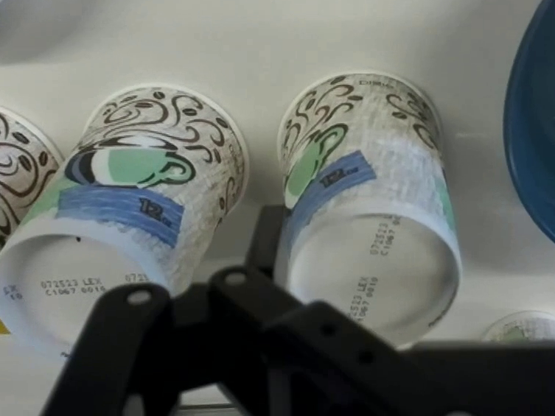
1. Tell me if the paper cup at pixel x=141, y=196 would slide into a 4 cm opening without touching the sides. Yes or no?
no
